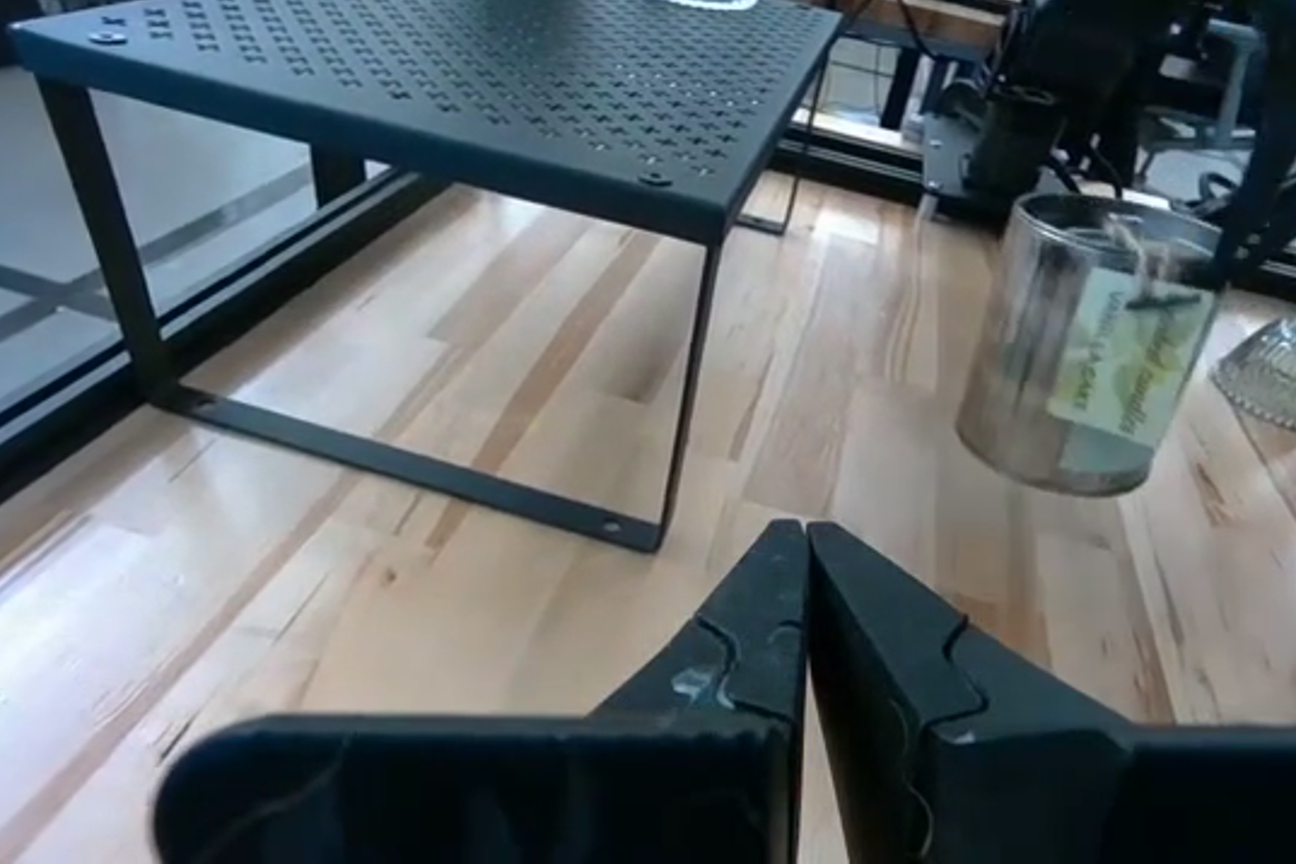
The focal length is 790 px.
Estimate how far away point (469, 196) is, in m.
0.499
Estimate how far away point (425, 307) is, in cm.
39.3
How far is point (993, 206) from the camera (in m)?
0.593
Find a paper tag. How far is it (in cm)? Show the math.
Location: (1128, 355)
Endpoints: (1067, 332), (1186, 372)
Size in the image = √((1186 - 1067)² + (372 - 332)²) = 126 px
True size ≈ 4.4 cm
Distance from the camera = focal length × true size / size in the image = 790 × 4.4 / 126 = 27.6 cm
